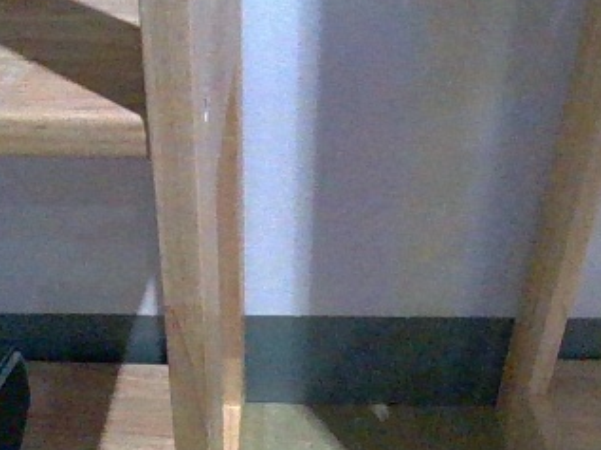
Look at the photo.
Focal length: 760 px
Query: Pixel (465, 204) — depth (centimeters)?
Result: 63.1 cm.
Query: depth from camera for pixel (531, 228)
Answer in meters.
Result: 0.643 m.
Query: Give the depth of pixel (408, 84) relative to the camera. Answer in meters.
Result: 0.570 m.
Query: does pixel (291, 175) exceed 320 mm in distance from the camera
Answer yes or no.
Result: Yes.
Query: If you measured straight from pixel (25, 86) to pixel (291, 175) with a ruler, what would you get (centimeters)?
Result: 33.0 cm.
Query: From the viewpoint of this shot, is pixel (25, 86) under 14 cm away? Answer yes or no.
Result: No.
